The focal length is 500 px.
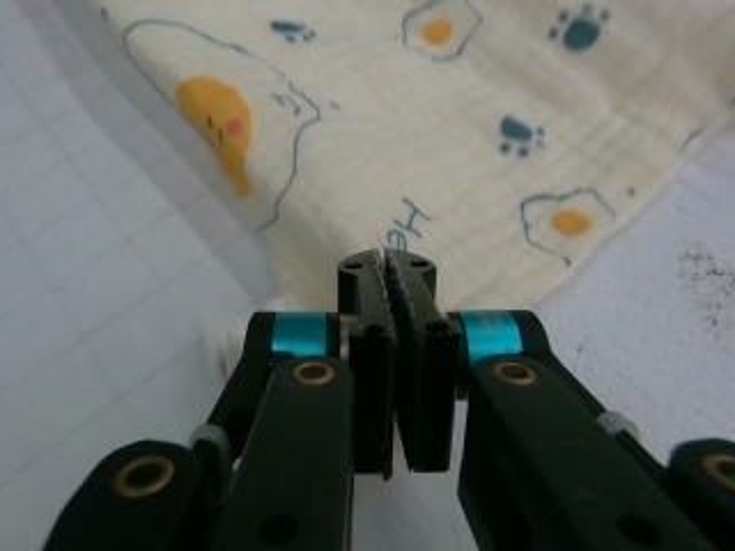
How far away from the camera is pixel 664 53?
0.602ft

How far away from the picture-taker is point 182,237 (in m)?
0.14

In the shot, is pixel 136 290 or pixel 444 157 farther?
pixel 444 157

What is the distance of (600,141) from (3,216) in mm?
187

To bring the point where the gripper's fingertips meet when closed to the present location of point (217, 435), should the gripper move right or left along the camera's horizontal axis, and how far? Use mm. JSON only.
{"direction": "left", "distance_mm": 21}

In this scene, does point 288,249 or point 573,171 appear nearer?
point 288,249

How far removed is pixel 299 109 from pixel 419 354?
0.10m

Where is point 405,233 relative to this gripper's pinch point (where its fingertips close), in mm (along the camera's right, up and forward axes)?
(10, 18, 26)

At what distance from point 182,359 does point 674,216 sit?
0.14 meters

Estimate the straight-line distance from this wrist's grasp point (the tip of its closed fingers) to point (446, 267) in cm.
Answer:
3.6

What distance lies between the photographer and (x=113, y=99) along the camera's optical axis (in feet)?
0.54

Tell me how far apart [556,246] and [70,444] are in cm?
13.6

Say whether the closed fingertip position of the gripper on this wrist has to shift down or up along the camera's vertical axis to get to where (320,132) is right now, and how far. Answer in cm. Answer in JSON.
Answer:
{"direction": "up", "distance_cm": 5.0}

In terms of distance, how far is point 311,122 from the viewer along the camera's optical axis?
5.92 inches

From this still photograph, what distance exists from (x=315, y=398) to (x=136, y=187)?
113 millimetres

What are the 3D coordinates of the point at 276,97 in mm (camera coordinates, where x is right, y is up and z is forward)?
(-29, 56, 154)

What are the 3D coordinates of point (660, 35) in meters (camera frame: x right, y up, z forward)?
(0.103, 0.085, 0.183)

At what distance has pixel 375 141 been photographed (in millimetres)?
156

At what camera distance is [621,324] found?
0.444 feet

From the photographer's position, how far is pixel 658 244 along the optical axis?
148mm

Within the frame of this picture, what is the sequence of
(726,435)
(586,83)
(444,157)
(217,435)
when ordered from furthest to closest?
(586,83), (444,157), (726,435), (217,435)

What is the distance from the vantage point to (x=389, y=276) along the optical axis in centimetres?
10.4

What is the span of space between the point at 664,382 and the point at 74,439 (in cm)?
14.3

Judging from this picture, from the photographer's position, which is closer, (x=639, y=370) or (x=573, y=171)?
(x=639, y=370)

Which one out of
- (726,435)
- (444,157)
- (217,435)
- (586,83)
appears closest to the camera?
(217,435)

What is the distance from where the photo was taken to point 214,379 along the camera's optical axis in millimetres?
121

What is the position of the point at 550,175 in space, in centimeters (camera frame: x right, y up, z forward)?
(5.6, 3.1, 15.8)
